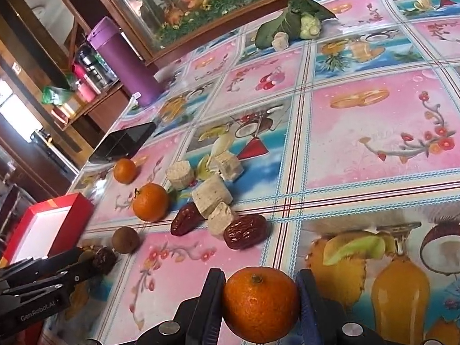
Suppose a leash fixed at the camera lets a toy go as far as the date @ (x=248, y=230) at most. Could the toy get to the orange @ (x=260, y=299)? Answer: yes
Would it be incorrect to say the orange @ (x=260, y=299) sits farther from the lens than the date? Answer: yes
